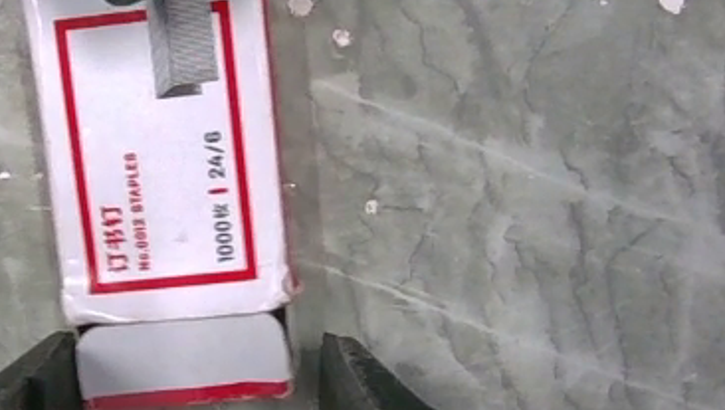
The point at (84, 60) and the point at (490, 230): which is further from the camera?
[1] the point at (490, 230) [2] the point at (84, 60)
1
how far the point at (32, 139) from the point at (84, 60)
0.023 m
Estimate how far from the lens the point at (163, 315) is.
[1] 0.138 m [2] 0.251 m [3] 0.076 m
1
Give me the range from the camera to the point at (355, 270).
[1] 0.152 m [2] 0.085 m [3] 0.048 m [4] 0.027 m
1
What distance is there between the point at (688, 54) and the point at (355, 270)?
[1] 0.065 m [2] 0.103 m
1
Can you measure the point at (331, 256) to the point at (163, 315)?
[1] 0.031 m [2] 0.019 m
1
